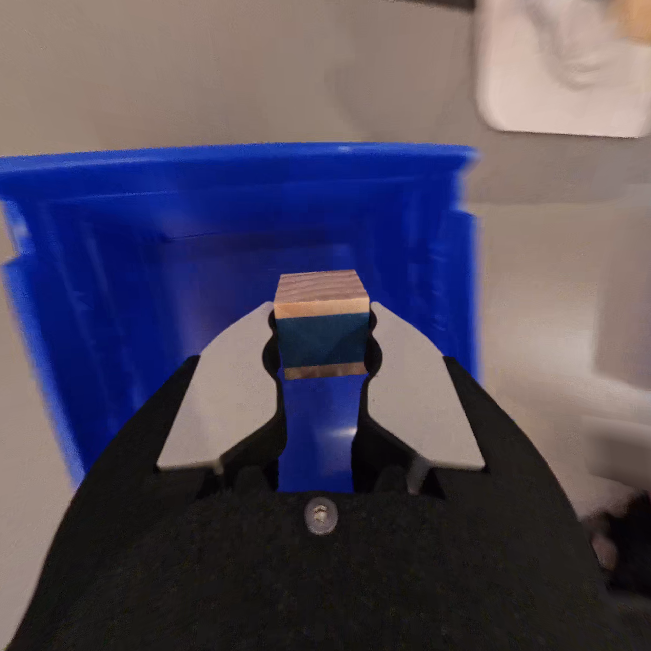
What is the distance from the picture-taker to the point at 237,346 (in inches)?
3.79

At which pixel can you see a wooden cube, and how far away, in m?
[321,324], 0.113 m

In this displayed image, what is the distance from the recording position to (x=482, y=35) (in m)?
0.24

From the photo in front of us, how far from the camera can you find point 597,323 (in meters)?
0.34

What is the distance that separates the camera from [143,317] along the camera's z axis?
0.617 feet

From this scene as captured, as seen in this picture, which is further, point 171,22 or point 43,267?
point 171,22

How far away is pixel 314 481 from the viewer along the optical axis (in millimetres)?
259

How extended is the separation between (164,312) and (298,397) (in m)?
0.13

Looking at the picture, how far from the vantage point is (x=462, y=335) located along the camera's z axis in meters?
0.17

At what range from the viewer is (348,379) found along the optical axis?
25.5 centimetres

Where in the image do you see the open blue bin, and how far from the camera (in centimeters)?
(105, 281), 15.2 centimeters

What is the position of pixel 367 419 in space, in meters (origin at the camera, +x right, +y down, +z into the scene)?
(0.011, 0.024, 0.071)

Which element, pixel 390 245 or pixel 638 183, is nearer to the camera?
pixel 390 245

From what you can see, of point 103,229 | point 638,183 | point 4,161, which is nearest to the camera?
point 4,161

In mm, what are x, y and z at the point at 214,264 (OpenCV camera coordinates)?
(-86, -47, 212)

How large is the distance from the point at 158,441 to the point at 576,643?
0.264 feet

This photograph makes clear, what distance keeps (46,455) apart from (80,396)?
137 millimetres

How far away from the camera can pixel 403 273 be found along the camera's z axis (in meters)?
0.21

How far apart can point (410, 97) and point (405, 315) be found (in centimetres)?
18.9
